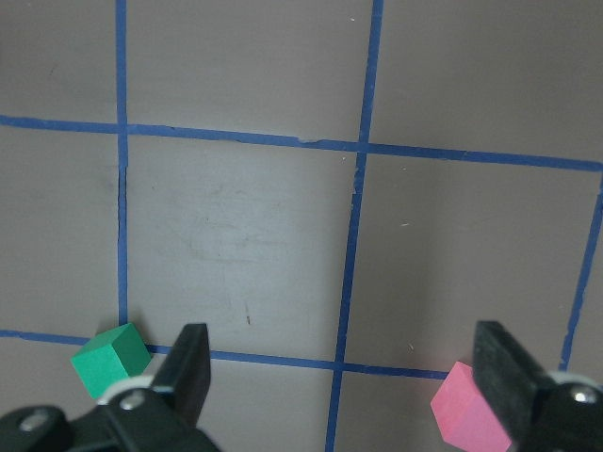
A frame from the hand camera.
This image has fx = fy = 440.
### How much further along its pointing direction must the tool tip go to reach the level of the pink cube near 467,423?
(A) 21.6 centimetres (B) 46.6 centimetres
A

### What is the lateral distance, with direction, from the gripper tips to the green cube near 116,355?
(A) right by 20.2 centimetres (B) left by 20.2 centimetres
B

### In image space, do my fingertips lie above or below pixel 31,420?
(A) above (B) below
A

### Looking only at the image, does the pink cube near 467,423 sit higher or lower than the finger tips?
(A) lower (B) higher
A

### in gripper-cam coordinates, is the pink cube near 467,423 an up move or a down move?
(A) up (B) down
B

